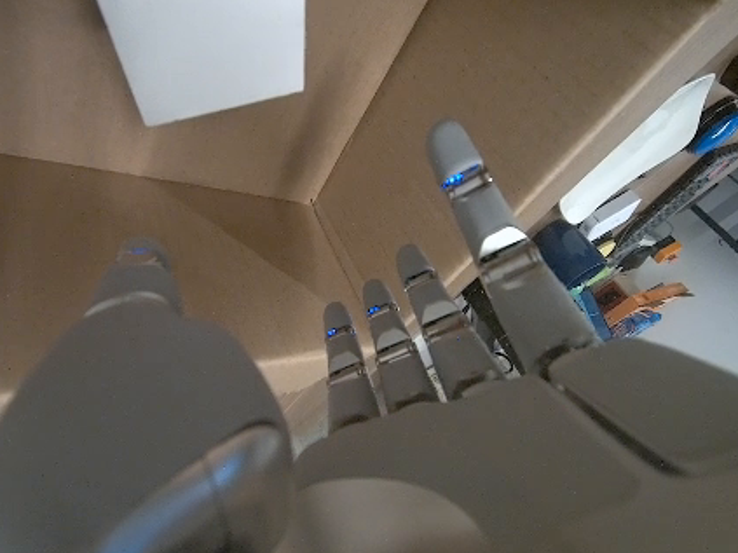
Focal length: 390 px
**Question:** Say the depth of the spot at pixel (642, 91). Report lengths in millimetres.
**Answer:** Approximately 190 mm

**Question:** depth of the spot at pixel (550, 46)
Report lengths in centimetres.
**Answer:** Approximately 20.6 cm

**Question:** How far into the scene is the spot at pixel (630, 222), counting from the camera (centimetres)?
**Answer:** Approximately 101.6 cm

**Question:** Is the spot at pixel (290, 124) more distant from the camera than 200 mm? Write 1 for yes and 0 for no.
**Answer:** 1

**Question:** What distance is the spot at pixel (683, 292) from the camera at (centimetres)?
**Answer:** Approximately 180.7 cm

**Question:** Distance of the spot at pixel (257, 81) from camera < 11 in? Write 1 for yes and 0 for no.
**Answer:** 1

